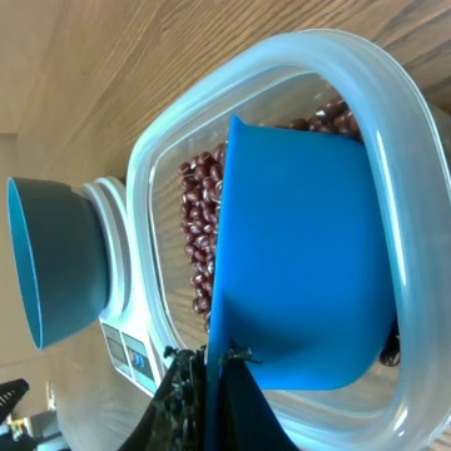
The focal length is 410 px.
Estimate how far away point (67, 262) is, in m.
0.335
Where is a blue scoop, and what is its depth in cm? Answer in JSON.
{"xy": [302, 296], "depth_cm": 10.0}
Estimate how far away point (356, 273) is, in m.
0.100
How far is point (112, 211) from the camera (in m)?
0.372
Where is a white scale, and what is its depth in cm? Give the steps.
Location: (135, 356)
Opposite edges: (95, 182), (144, 391)
Apparent size = √((144 - 95)² + (391 - 182)²) = 215 px
True size ≈ 21.4 cm
Depth = focal length · true size / apparent size = 410 · 21.4 / 215 = 40.8 cm
